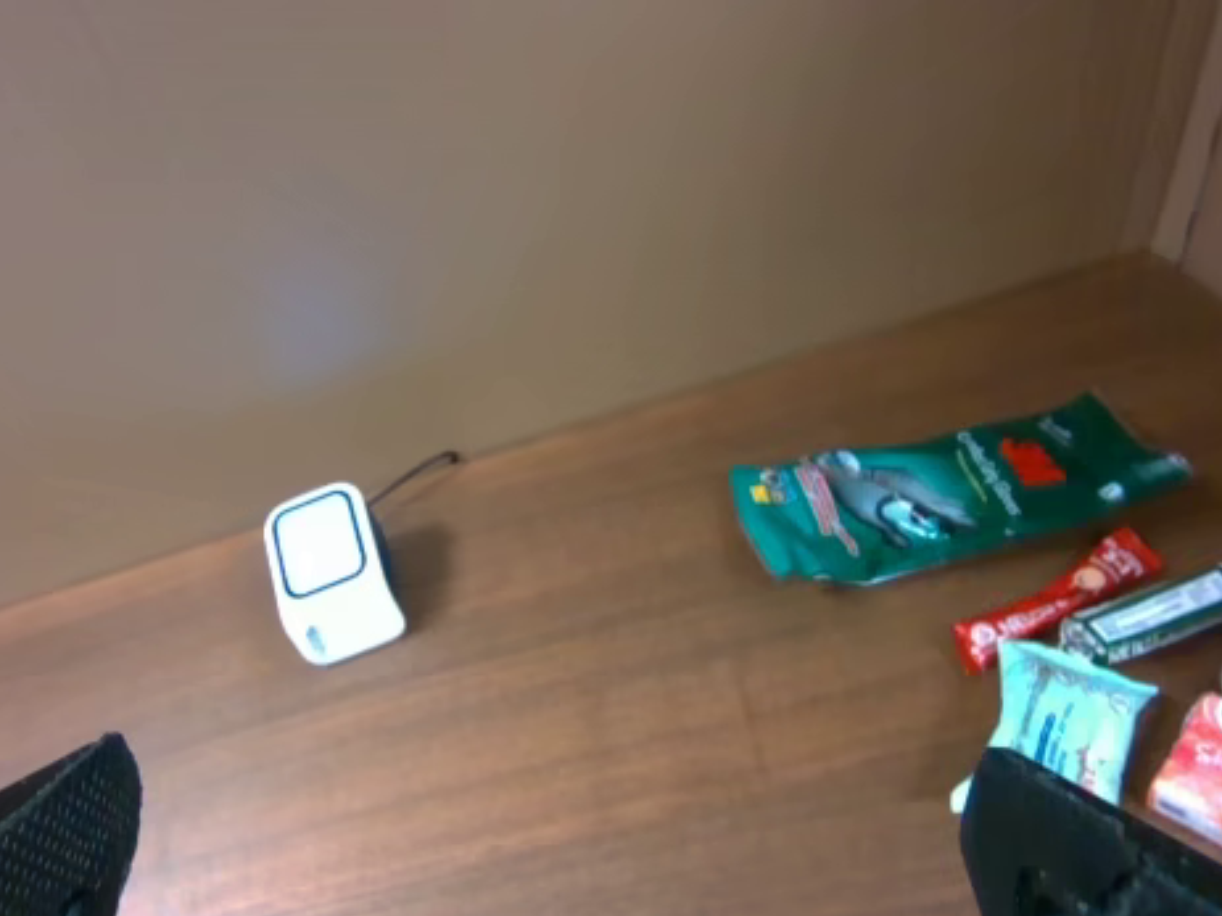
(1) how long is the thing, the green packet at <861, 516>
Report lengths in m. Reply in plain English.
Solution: About 0.291 metres.
